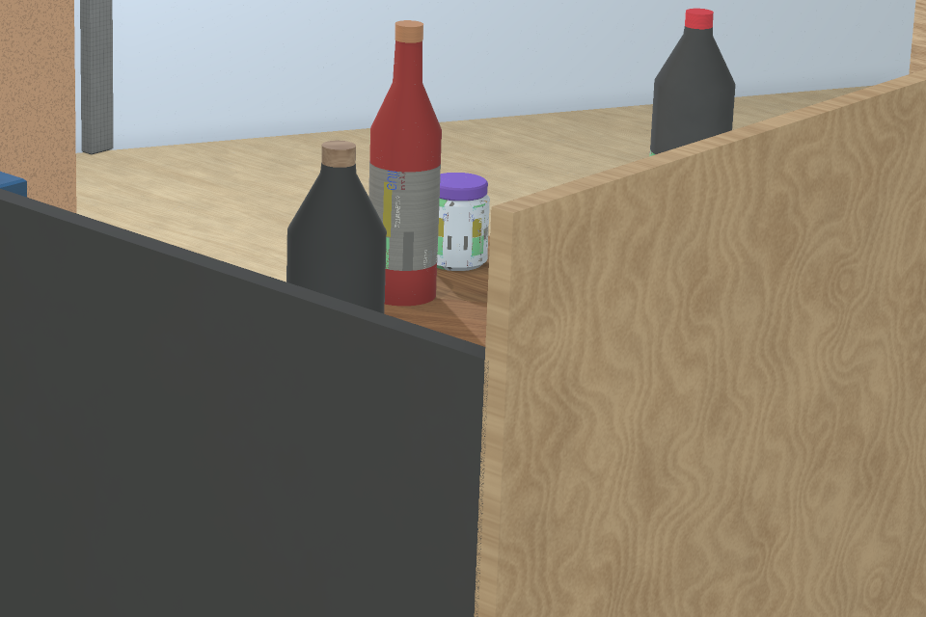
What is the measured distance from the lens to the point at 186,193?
537.2 centimetres

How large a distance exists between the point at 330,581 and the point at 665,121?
0.971 m

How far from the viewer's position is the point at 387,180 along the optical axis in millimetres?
2863

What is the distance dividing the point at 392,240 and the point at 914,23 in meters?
1.243

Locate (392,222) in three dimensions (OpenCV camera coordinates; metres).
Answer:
(-0.075, -0.092, 2.875)

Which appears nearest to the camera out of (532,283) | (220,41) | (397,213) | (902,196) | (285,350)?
(532,283)

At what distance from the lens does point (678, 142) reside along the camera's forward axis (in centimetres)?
291.9

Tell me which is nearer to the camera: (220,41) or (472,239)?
(472,239)

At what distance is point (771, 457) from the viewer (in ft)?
7.374

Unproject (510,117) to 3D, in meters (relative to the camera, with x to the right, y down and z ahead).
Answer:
(0.106, -0.424, 6.000)

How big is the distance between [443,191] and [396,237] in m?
0.143

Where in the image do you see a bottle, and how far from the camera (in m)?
(407,174), 2.856 m

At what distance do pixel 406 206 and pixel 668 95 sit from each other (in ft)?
1.014

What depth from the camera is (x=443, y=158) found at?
5671 millimetres

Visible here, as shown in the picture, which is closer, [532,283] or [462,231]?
[532,283]

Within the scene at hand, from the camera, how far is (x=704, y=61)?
2.903 meters

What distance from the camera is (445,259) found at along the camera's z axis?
3024 millimetres

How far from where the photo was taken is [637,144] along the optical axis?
5830 millimetres
